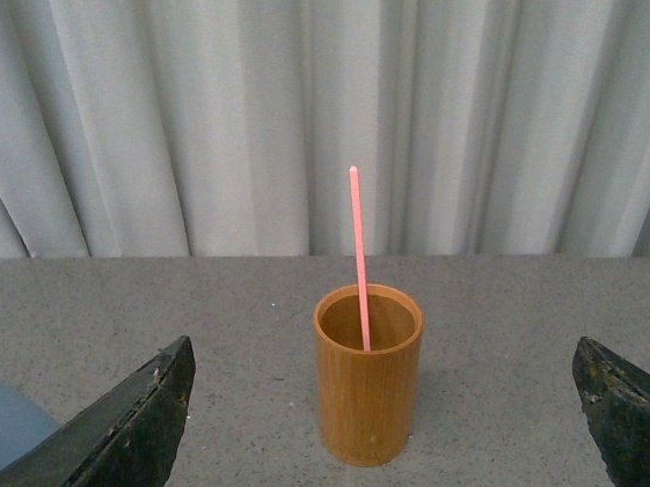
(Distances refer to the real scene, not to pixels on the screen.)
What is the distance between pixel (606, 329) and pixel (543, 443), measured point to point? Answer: 20.1 centimetres
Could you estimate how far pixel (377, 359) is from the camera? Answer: 31.8 centimetres
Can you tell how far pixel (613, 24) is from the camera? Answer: 51.4 centimetres
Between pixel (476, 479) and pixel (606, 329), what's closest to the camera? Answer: Pixel (476, 479)
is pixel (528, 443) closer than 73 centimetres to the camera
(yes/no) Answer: Yes
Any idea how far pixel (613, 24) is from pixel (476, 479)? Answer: 51.0 centimetres
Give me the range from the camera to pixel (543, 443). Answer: 39.7 centimetres
